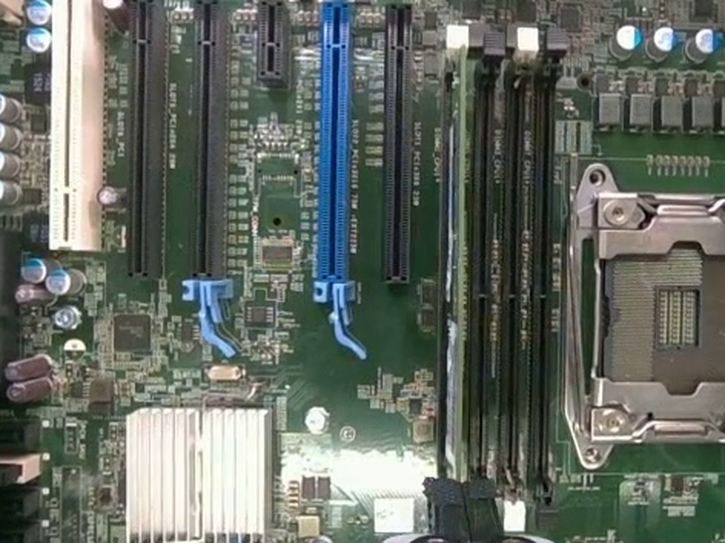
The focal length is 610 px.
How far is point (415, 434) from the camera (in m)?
0.205
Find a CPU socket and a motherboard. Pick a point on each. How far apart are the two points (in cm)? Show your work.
CPU socket: at (681, 347), depth ≈ 20.5 cm
Motherboard: at (393, 194), depth ≈ 20.1 cm
Difference in the image plane ≈ 11.0 cm
Depth difference = 20.5 − 20.1 = 0.4 cm
Distance = √(difference in the image plane² + depth difference²) = √(11.0² + 0.4²) = 11.0 cm
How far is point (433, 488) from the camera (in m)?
0.135
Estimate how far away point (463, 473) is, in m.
0.202
